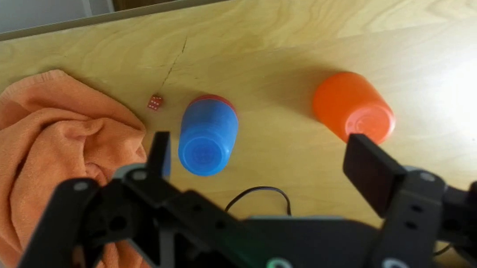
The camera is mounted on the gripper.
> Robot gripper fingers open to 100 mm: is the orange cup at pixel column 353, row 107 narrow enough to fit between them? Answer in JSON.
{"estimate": true}
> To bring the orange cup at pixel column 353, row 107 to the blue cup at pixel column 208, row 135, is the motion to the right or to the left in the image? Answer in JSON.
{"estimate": "left"}
